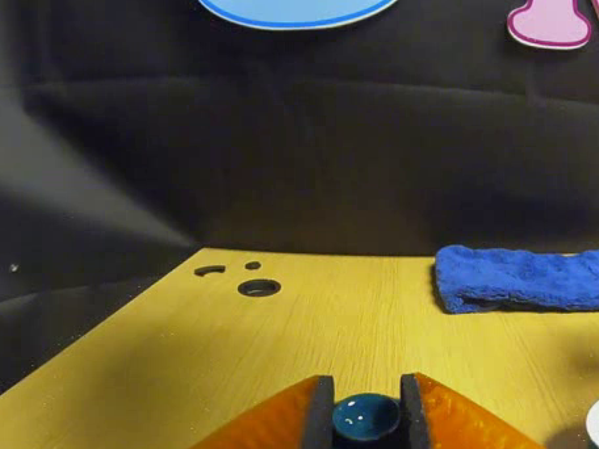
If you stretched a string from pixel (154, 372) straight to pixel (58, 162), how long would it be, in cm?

About 35.4 cm.

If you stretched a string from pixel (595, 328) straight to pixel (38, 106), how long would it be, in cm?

About 72.1 cm.

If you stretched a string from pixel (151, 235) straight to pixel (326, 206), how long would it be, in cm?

About 25.7 cm.

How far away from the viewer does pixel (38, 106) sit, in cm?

About 46.8 cm.

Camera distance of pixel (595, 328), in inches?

About 12.5 in.

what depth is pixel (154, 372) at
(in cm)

About 31.4 cm.

